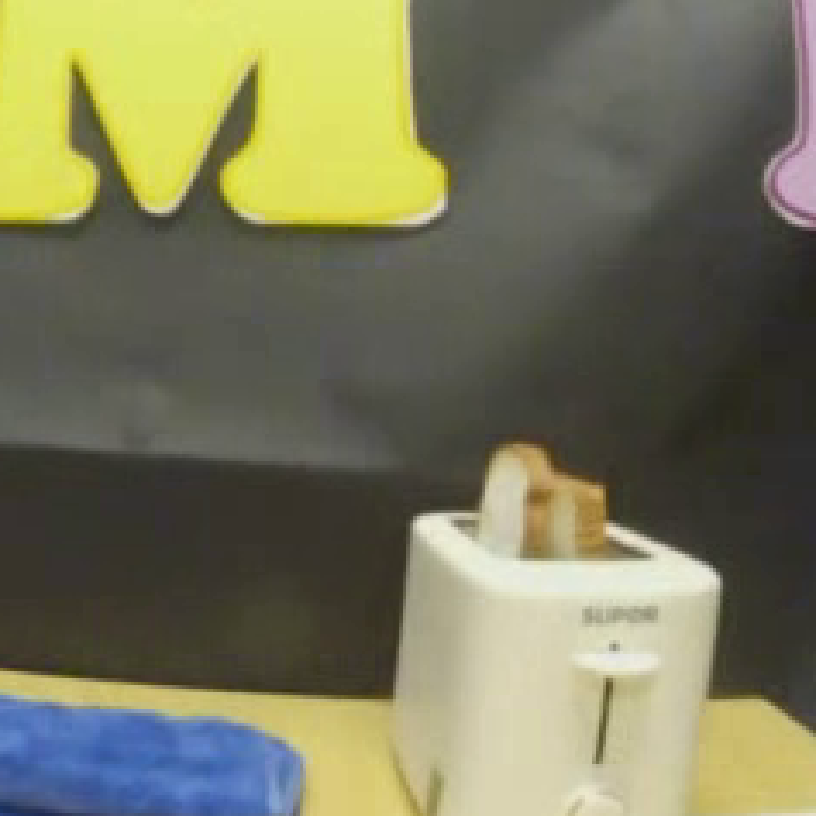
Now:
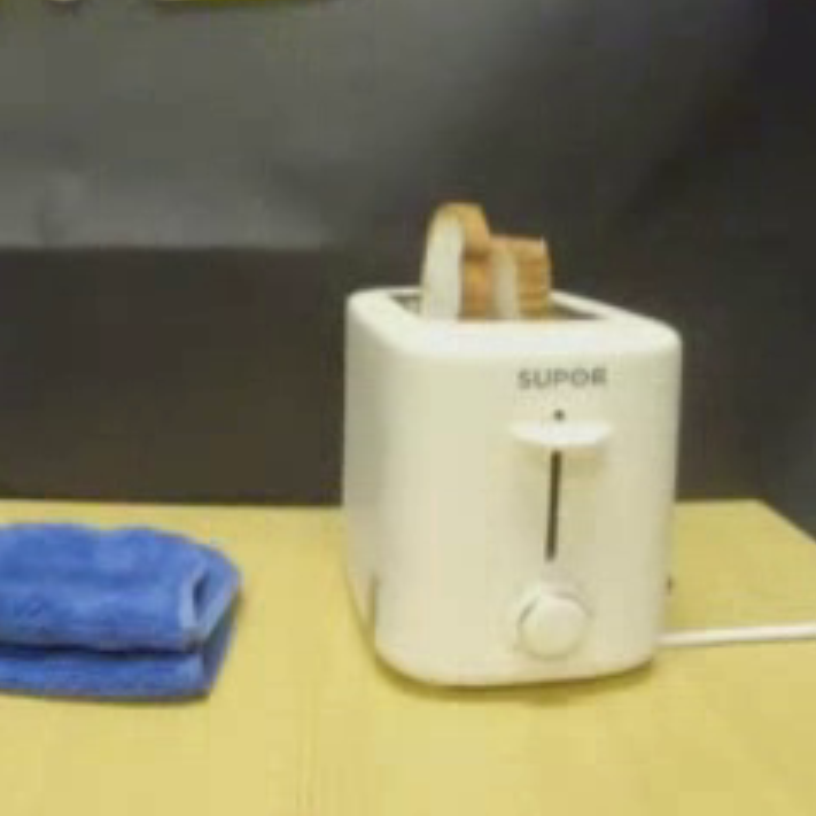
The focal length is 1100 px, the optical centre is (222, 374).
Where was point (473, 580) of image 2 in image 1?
[527, 780]
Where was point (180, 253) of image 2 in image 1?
[256, 460]
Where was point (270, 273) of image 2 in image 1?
[337, 489]
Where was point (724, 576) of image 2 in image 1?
[738, 771]
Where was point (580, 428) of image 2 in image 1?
[632, 659]
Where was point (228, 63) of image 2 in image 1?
[309, 289]
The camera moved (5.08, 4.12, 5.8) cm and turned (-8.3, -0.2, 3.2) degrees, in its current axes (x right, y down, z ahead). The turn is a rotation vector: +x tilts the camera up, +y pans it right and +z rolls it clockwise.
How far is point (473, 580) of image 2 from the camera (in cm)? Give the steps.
Same point in image 1: (527, 780)
Lens distortion: too large to triangulate
Depth: about 42.4 cm
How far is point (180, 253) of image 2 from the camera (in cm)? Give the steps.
Same point in image 1: (256, 460)
Lens distortion: too large to triangulate
Depth: about 66.1 cm
